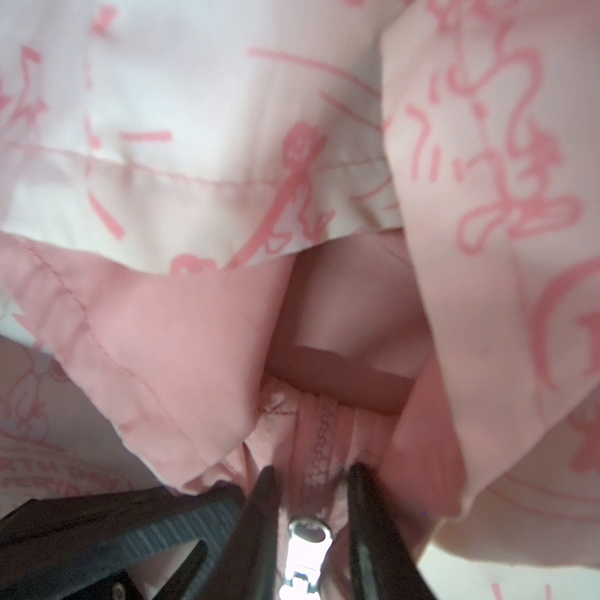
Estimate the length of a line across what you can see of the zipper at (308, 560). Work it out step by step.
Actual size ≈ 1.1 cm
Edge pixels: (287, 557), (323, 562)
Apparent size = √((323 − 287)² + (562 − 557)²) = 36 px
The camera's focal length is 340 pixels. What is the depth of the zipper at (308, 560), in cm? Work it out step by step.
Depth = focal length × actual size ÷ apparent size = 340 × 1.1 ÷ 36 = 10.4 cm
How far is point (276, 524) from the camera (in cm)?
8.4
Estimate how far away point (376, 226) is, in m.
0.084
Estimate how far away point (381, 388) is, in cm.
10.2
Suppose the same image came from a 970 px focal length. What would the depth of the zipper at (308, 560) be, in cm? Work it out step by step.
Depth = focal length × actual size ÷ apparent size = 970 × 1.1 ÷ 36 = 29.6 cm
